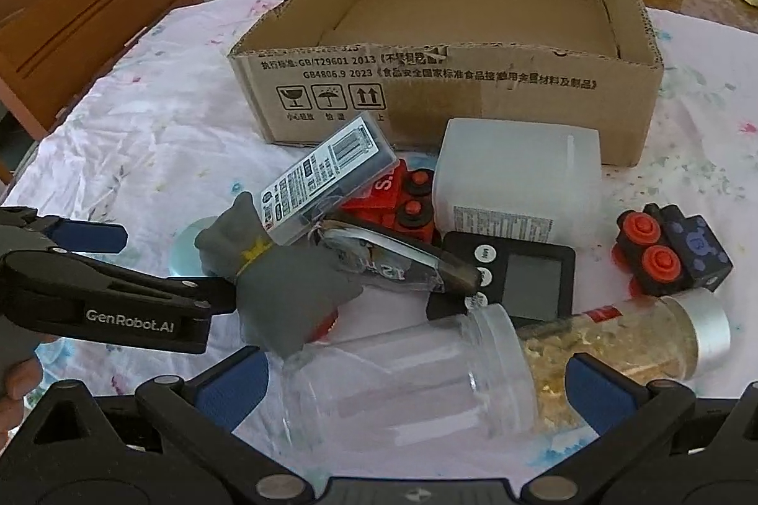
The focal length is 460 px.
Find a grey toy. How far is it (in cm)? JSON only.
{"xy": [294, 287], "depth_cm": 19.8}
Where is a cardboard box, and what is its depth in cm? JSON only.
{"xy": [421, 32], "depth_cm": 35.9}
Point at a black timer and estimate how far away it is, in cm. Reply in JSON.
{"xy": [525, 276], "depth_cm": 22.2}
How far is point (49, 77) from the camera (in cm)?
42.5
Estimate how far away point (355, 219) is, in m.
0.22
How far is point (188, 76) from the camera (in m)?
0.38
